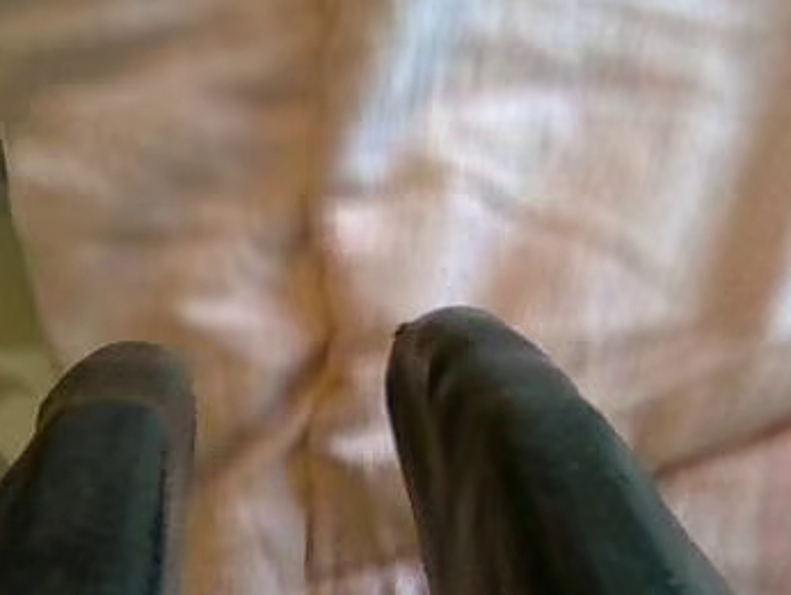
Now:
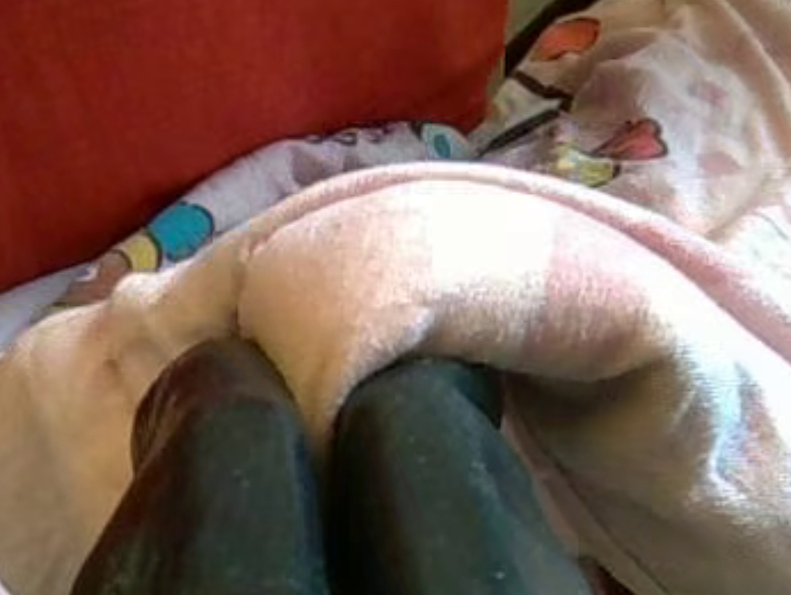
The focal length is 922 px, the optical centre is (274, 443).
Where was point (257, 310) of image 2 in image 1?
moved
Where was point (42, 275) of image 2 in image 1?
out of view
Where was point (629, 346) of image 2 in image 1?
moved
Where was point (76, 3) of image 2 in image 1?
out of view
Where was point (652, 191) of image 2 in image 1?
out of view
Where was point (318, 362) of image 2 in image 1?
moved
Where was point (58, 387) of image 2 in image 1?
moved
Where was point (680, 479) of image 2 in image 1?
moved
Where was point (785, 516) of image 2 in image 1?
moved
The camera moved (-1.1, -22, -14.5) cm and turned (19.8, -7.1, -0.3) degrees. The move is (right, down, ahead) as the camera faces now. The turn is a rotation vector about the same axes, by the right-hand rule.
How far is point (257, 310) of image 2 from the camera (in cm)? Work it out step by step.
Same point in image 1: it moved, so can't triangulate
Depth by eye ≈ 8.5 cm
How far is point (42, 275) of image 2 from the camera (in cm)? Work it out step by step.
Same point in image 1: out of view, so can't triangulate
Depth by eye ≈ 47.2 cm
